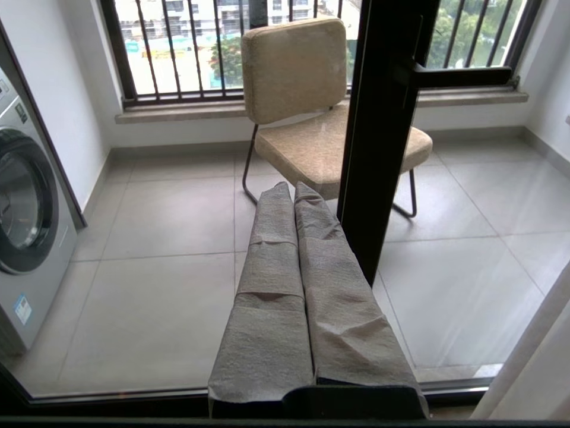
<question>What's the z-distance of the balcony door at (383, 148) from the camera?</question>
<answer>0.56 m</answer>
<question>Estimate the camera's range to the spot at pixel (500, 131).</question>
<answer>2.54 m</answer>
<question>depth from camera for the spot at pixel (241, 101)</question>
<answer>2.34 m</answer>
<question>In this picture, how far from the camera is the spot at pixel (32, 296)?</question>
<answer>1.31 m</answer>
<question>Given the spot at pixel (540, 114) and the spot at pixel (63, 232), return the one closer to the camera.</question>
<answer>the spot at pixel (63, 232)</answer>
